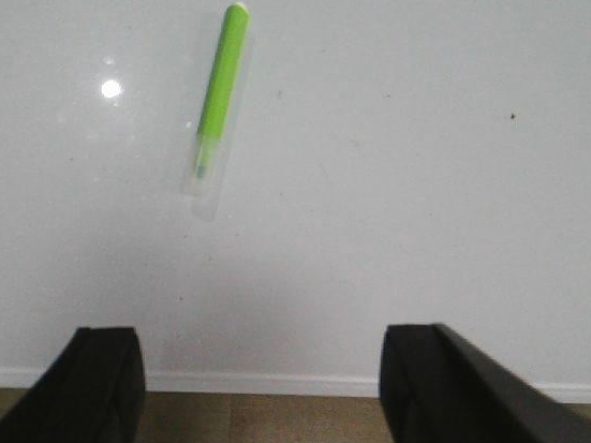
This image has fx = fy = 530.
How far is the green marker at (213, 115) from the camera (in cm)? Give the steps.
Actual size ≈ 12.7 cm
Edge pixels: (197, 186), (240, 3)
Size in the image = √((240 - 197)² + (186 - 3)²) = 188 px
Distance from the camera = focal length × actual size / size in the image = 530 × 12.7 / 188 = 35.8 cm
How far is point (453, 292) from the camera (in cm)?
31.2
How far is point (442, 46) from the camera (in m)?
0.360
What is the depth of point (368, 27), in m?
0.363
